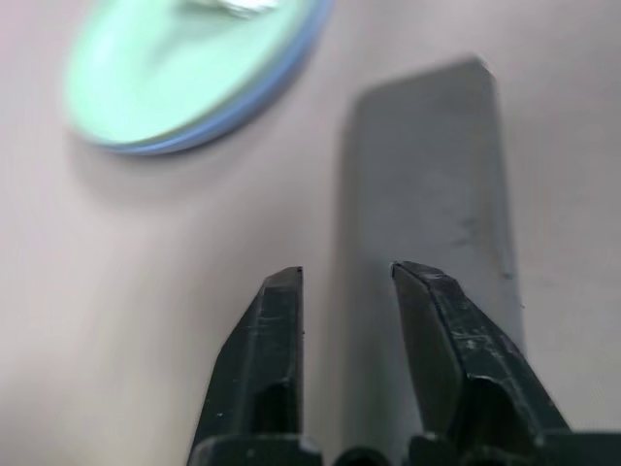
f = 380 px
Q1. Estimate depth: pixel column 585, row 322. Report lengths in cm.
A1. About 12.6 cm.

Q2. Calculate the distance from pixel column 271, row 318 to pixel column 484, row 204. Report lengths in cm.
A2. About 10.6 cm.

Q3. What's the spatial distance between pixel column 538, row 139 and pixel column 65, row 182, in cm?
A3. About 28.0 cm.

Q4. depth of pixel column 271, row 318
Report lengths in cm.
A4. About 7.3 cm.

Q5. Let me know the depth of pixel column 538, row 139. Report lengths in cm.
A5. About 14.8 cm.

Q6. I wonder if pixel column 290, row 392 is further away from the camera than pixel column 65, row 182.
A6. No.

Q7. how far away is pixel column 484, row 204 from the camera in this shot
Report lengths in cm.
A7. About 14.4 cm.

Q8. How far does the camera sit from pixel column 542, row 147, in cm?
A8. About 14.7 cm.

